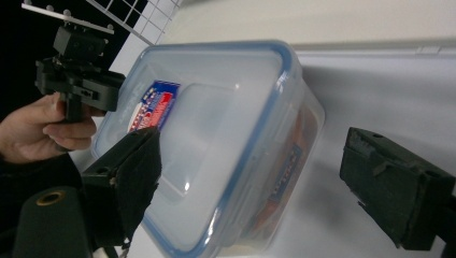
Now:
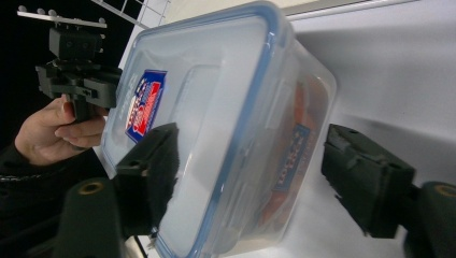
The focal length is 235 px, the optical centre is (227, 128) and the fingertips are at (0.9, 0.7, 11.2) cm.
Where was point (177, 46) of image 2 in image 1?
[190, 66]
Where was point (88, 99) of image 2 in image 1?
[85, 100]
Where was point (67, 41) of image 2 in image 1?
[75, 41]
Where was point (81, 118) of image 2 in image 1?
[72, 119]
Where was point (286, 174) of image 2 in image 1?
[280, 186]
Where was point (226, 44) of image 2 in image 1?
[241, 69]
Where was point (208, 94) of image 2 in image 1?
[220, 110]
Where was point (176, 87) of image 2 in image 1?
[188, 100]
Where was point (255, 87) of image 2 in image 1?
[268, 109]
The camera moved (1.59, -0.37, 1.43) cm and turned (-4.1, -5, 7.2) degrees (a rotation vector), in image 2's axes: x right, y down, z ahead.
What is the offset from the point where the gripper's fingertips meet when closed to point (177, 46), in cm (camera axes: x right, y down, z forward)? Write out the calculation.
Same point in image 1: (190, 66)
Lens distortion: small
Corrected for the turn = (190, 66) rotated by (4.1, 5, -7.2) degrees = (202, 52)
Shift in x = 202 - 177 = 25 px
Pixels from centre = 202 - 227 = -25 px
Depth = (focal length · move right - pixels from centre · move ahead) / shift = (235 · 1.59 - (-25) · 1.43) / 25 = (373.65 - (-35.75)) / 25 = 409.4 / 25 = 16.4 cm
Right of the camera = (x - centre x) · depth / focal length = (177 - 227) · 16.4 / 235 = -3.5 cm
Down from the camera = (y - centre y) · depth / focal length = (46 - 128) · 16.4 / 235 = -5.7 cm
From the fingertips = (right, down, depth) - fingertips = (-3.5, -5.7, 16.4) - (0.9, 0.7, 11.2) = (-4.4, -6.4, 5.2) cm
Between the fingers? no
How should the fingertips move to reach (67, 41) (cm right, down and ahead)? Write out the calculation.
Same point in image 1: (75, 41)
Lens distortion: small
Corrected for the turn = (75, 41) rotated by (4.1, 5, -7.2) degrees = (89, 45)
Shift in x = 89 - 67 = 22 px
Pixels from centre = 89 - 227 = -138 px
Depth = (focal length · move right - pixels from centre · move ahead) / shift = (235 · 1.59 - (-138) · 1.43) / 22 = (373.65 - (-197.34)) / 22 = 570.99 / 22 = 26.0 cm
Right of the camera ≈ -18.0 cm
Down from the camera ≈ -9.8 cm
From the fingertips = (right, down, depth) - fingertips = (-18.0, -9.8, 26.0) - (0.9, 0.7, 11.2) = (-18.9, -10.5, 14.8) cm
Between the fingers? no
